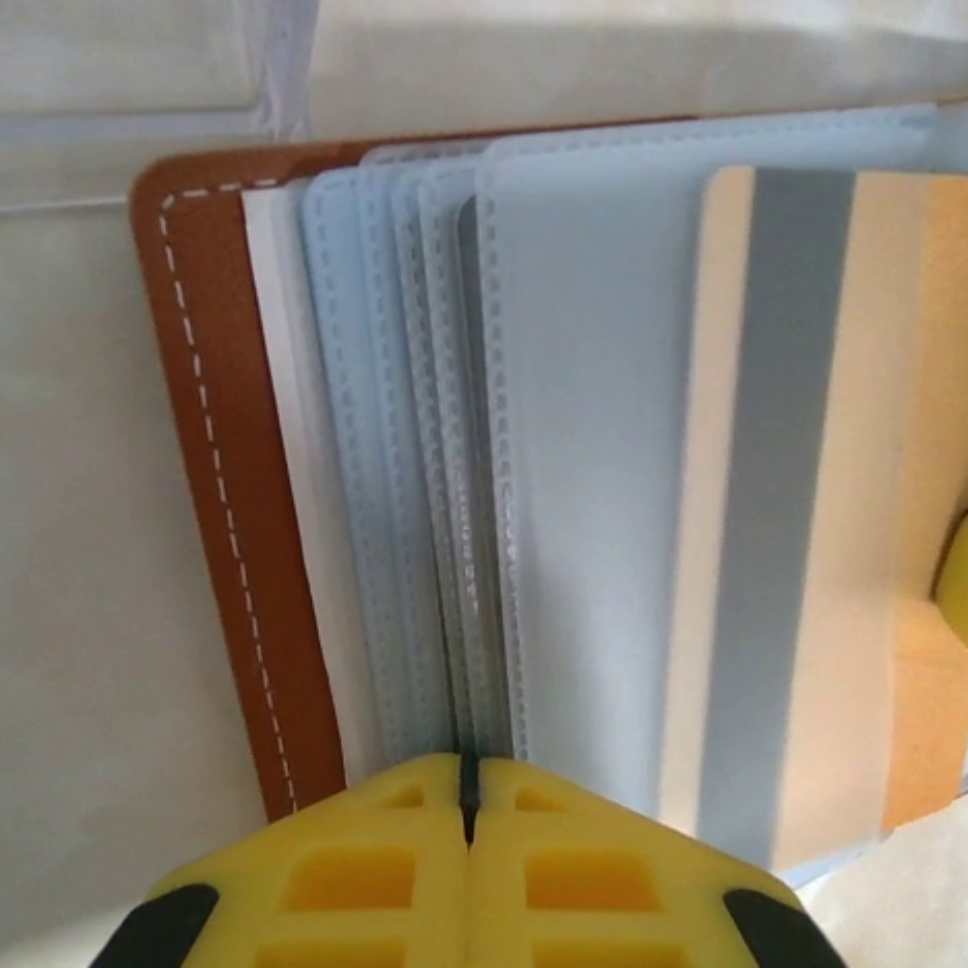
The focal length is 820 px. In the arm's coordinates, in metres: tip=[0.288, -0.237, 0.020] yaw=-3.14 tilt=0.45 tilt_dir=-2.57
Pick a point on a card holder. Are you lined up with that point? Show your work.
Card holder: at (220, 476)
Spot straight below the gripper: (448, 769)
Error right in the picture ≈ -0.025 m
Error up in the picture ≈ 0.039 m
Picture right, in the arm's axes = (cos(yaw), sin(yaw)) = (cos(-3.14), sin(-3.14)) = (-1.000, -0.002)
Picture up, in the arm's axes = (-sin(yaw), cos(yaw)) = (0.002, -1.000)
Move = error right · picture right + error up · picture up = -0.025 · (-1.000, -0.002) + 0.039 · (0.002, -1.000) = (0.025, -0.039) m
Goal = tip + move = (0.288, -0.237) + (0.025, -0.039) = (0.313, -0.276) m
Distance to move = √(0.025² + (-0.039)²) = 0.046 m
Lined up (within 0.02 m)? 0.046 ≥ 0.02, so no
